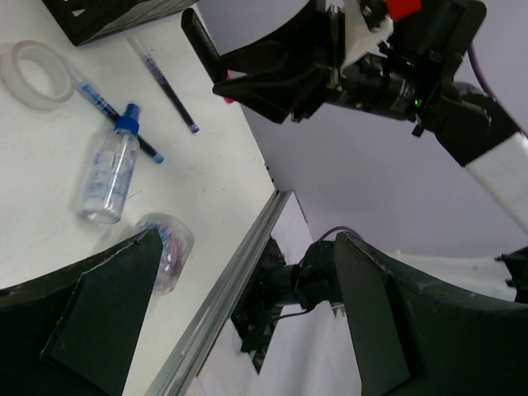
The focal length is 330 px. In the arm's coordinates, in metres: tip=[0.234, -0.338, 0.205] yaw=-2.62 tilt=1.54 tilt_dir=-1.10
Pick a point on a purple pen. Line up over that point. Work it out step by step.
Purple pen: at (165, 87)
Going straight down, the gripper lands at: (17, 299)
Gap right in the picture ≈ 0.051 m
Gap up in the picture ≈ 0.293 m
Picture right, in the arm's axes = (cos(yaw), sin(yaw)) = (cos(-2.62), sin(-2.62)) = (-0.867, -0.498)
Picture up, in the arm's axes = (-sin(yaw), cos(yaw)) = (0.498, -0.867)
Move = gap right × picture right + gap up × picture up = 0.051 × (-0.867, -0.498) + 0.293 × (0.498, -0.867) = (0.102, -0.279) m
Target = tip + move = (0.234, -0.338) + (0.102, -0.279) = (0.336, -0.617) m
Length of the move = √(0.102² + (-0.279)²) = 0.297 m
Lined up already (within 0.02 m)? 0.297 ≥ 0.02, so no
